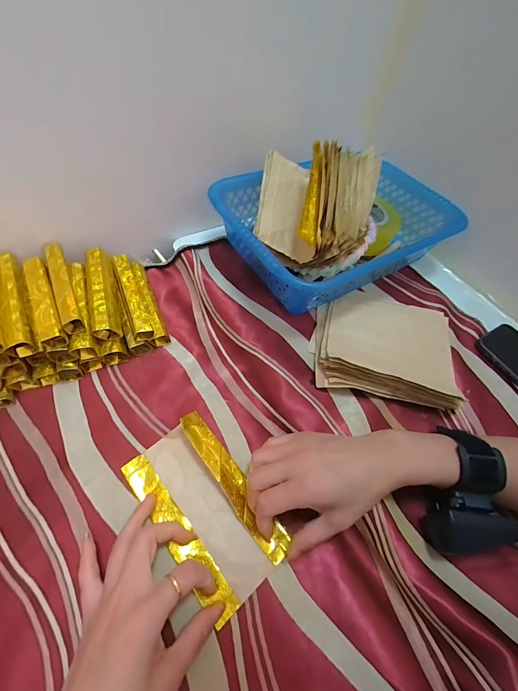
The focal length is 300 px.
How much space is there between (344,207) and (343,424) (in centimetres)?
25.7

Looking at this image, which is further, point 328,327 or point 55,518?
point 328,327

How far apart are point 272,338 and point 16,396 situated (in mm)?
286

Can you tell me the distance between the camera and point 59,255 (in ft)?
1.150

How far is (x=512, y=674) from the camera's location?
207mm

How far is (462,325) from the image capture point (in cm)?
41.8

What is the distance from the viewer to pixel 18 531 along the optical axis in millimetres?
250

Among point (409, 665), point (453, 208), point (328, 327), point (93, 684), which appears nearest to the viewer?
point (93, 684)

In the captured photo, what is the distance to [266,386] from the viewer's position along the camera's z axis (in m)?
0.339

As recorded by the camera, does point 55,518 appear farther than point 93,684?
Yes

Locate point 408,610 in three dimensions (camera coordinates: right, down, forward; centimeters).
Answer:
(12.4, 22.0, 24.6)

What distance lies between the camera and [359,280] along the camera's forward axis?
402 millimetres

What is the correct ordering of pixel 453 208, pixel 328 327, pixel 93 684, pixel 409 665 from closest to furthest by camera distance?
pixel 93 684 → pixel 409 665 → pixel 328 327 → pixel 453 208

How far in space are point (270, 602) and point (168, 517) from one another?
0.351 feet

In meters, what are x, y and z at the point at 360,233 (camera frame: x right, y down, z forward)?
(0.125, -0.138, 0.367)

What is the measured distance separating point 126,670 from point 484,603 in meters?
0.269

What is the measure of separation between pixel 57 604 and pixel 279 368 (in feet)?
0.899

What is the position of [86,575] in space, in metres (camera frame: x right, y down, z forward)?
(-0.132, 0.177, 0.227)

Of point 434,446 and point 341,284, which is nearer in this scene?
point 434,446

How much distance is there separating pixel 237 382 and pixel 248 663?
23.0cm

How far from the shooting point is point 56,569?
0.239 m

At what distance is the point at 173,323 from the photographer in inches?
15.37

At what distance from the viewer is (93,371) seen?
33.6 cm
